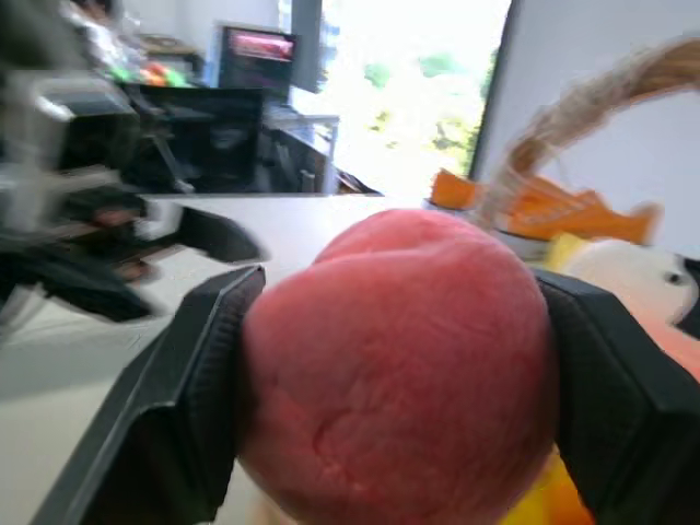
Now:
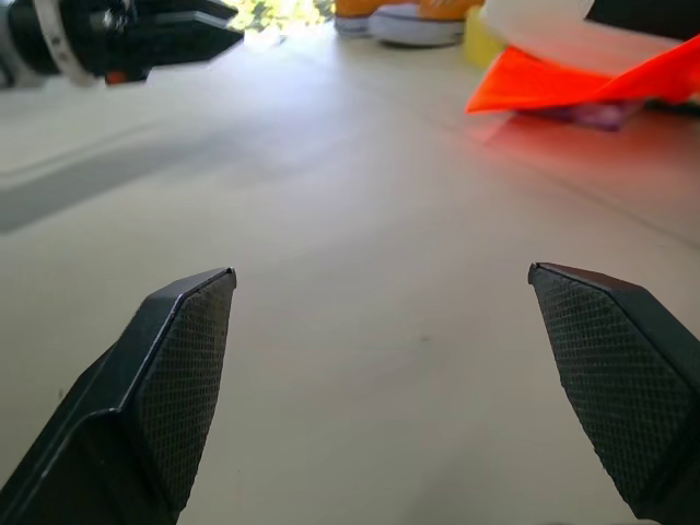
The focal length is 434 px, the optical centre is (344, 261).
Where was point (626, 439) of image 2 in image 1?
on the gripper
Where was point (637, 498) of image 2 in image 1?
on the gripper
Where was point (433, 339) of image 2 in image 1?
out of view
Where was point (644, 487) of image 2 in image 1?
on the gripper
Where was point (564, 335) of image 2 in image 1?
on the gripper
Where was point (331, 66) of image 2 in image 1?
hidden
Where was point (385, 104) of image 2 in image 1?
hidden
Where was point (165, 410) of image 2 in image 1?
on the gripper
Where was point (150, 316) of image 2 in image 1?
on the gripper
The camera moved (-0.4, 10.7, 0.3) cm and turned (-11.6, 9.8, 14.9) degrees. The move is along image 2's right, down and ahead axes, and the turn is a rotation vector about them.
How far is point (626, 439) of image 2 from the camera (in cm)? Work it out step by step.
Same point in image 1: it moves with the camera, so can't triangulate
Depth by eye ≈ 6.8 cm
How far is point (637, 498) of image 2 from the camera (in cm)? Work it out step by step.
Same point in image 1: it moves with the camera, so can't triangulate
Depth by eye ≈ 6.6 cm
